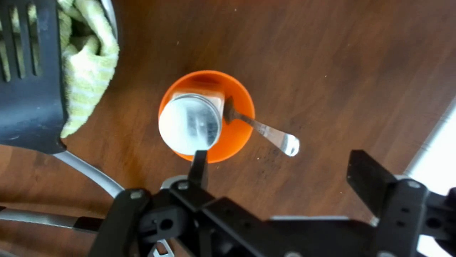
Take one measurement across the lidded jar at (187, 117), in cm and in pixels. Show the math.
Actual size: about 4.6 cm
Edges: (160, 115), (222, 121)
Size in pixels = sqrt((222 - 160)^2 + (121 - 115)^2) = 62 px
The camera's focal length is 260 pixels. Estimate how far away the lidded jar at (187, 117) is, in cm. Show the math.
Depth = focal length * actual size / size in pixels = 260 * 4.6 / 62 = 19.3 cm
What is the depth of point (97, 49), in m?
0.189
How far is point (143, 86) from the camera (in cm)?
27.8
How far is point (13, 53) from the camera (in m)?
0.173
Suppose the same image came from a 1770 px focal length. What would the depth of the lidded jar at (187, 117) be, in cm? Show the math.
Depth = focal length * actual size / size in pixels = 1770 * 4.6 / 62 = 131.3 cm
